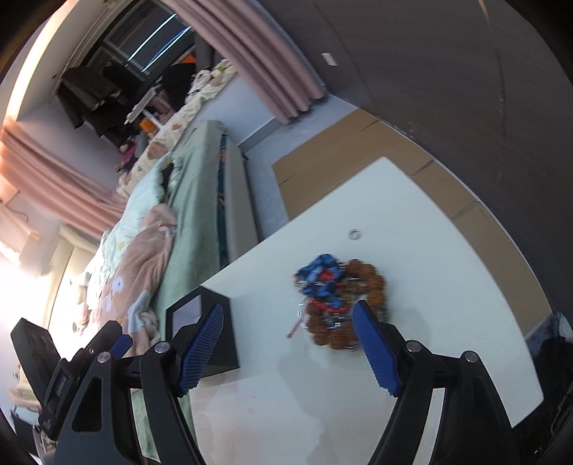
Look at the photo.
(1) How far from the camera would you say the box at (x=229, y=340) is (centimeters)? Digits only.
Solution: 28.1
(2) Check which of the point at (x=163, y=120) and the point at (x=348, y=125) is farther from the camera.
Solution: point at (x=163, y=120)
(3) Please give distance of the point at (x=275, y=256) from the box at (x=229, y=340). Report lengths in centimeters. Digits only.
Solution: 13.8
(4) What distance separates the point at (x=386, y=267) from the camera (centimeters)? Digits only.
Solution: 21.8
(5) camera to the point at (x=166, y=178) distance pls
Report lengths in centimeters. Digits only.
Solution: 87.2
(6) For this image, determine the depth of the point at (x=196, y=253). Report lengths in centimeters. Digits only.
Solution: 54.5
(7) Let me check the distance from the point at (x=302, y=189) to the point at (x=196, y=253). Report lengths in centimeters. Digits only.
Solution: 68.6
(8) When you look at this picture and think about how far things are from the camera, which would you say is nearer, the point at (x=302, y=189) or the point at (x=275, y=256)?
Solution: point at (x=275, y=256)
